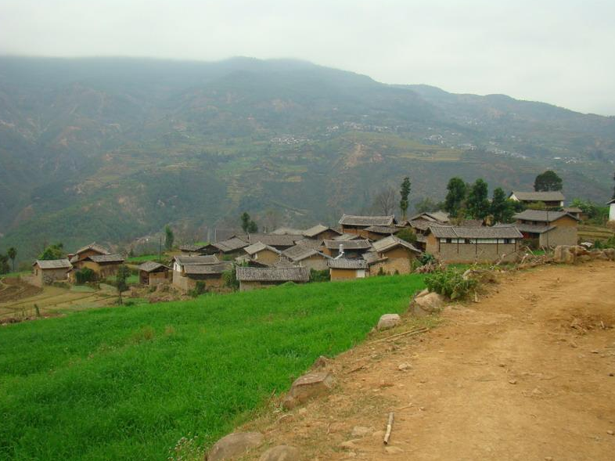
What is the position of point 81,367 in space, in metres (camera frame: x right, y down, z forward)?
(-6.71, 4.07, 13.69)

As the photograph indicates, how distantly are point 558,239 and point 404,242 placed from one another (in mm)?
14277

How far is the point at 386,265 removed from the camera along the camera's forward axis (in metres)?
40.1

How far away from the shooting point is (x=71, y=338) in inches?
748

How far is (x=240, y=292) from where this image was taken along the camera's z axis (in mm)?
33221

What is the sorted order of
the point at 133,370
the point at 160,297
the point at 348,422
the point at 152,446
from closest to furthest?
the point at 348,422, the point at 152,446, the point at 133,370, the point at 160,297

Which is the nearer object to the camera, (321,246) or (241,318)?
(241,318)

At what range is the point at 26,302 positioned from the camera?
41.6m

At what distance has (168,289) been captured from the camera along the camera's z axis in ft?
151

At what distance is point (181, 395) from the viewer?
10770mm

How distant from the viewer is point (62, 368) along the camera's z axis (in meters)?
14.7

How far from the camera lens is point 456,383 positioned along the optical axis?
7.34m

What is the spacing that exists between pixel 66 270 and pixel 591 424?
58.8 metres

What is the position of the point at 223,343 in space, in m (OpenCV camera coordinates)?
(-2.74, 3.67, 15.01)

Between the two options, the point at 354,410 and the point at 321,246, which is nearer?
the point at 354,410

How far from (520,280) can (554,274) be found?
162 cm

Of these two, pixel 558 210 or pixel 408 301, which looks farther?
pixel 558 210

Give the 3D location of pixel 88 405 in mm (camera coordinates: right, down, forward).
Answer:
(-5206, 4160, 10931)

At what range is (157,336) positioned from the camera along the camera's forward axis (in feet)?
57.5

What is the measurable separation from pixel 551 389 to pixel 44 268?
188 ft

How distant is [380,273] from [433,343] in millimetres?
29856

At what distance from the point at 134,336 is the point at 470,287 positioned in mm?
12753

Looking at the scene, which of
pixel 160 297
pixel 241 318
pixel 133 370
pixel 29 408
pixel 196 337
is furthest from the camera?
pixel 160 297
